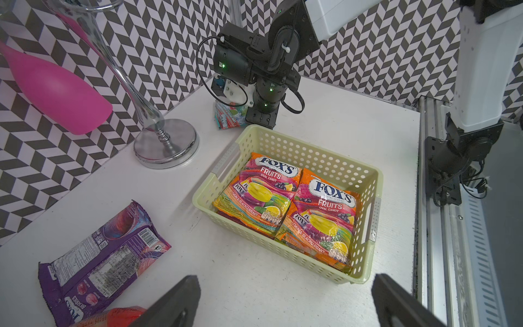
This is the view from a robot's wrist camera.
If the basket at column 355, row 176 were picked up and set down at the purple candy bag at column 86, row 278, which way would it have moved across the image: left or right? left
The basket at column 355, row 176 doesn't move. Which direction in the frame, up or down, does the purple candy bag at column 86, row 278 have to travel to reach it? up
Would the fingertips stop short of the basket at column 355, row 176 with the gripper advancing 20 cm? (Y/N) Y
